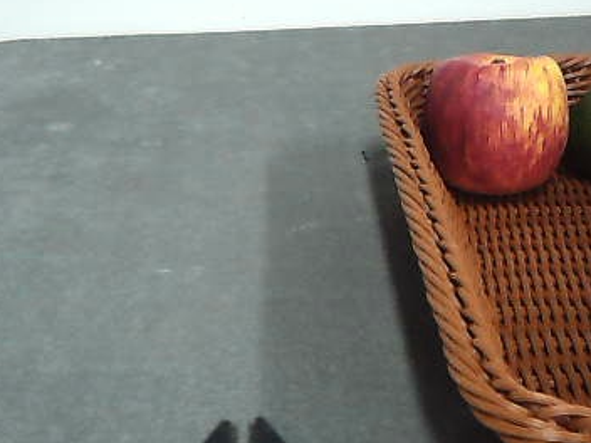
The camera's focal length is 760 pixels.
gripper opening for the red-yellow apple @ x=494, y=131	2.6 in.
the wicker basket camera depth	13.4 in.
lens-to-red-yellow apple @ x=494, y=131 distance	14.3 in.
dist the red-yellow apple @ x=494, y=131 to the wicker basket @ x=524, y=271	2.7 in.
